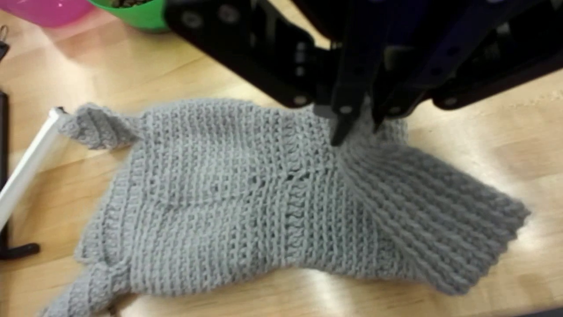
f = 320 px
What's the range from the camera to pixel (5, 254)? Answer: It's 0.213 m away.
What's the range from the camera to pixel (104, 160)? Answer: It's 0.220 m away.
